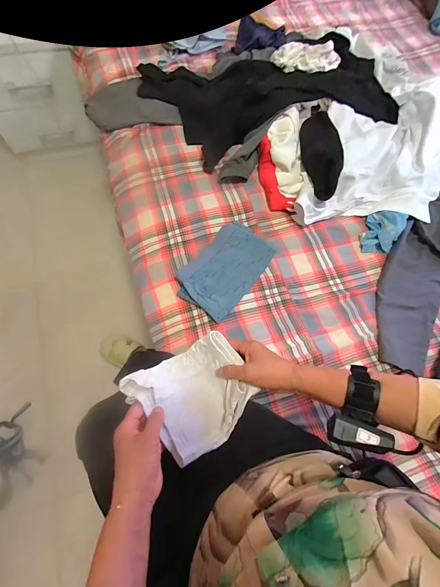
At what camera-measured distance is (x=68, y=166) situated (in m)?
1.21

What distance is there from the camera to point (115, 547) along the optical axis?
0.813 ft

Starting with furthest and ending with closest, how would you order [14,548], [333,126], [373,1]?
[373,1]
[14,548]
[333,126]

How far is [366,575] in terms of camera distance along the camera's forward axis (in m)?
0.17

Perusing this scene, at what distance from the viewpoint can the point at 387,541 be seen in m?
0.18

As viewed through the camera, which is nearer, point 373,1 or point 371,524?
point 371,524

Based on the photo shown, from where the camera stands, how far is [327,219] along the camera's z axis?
2.166 ft

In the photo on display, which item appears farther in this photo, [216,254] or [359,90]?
[359,90]

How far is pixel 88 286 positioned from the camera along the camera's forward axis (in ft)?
3.52

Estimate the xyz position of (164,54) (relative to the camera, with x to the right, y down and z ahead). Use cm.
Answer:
(-18.1, -77.6, 84.2)

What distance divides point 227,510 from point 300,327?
1.155 feet

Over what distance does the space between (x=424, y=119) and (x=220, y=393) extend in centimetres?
90.3

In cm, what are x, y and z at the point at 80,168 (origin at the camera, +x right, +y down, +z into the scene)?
(-68.1, -61.0, 124.4)

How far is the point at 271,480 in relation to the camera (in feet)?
1.07

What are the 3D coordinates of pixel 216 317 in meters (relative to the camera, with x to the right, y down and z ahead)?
(-0.008, 0.052, 0.537)

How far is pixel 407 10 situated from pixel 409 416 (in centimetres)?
168.9

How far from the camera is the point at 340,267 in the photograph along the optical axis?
0.61 metres

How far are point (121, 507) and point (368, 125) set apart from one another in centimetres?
98.1

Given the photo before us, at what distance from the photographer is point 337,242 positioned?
632mm

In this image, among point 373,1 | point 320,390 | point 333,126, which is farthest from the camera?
point 373,1

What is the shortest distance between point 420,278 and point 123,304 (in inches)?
39.35

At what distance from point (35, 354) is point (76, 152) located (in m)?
0.93

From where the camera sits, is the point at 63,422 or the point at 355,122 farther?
the point at 63,422
